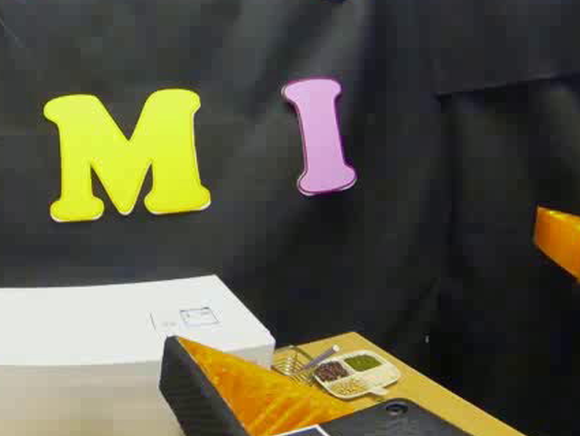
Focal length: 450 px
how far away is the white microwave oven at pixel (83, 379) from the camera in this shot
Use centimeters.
Approx. 42.0 cm

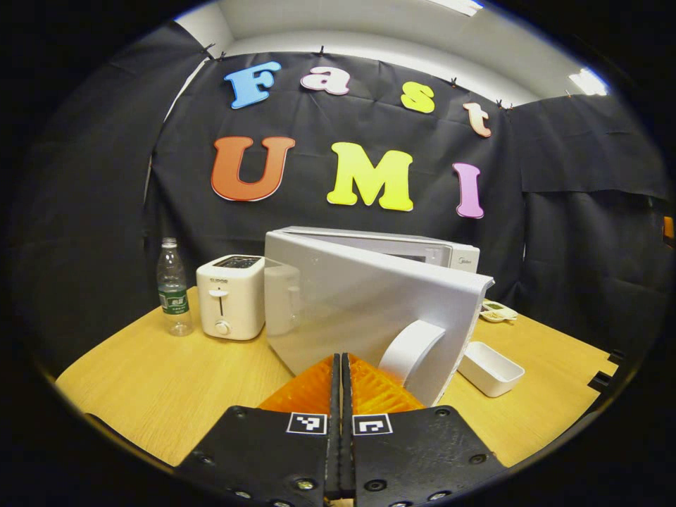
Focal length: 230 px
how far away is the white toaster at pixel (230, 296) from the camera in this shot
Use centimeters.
Approx. 36.1 cm

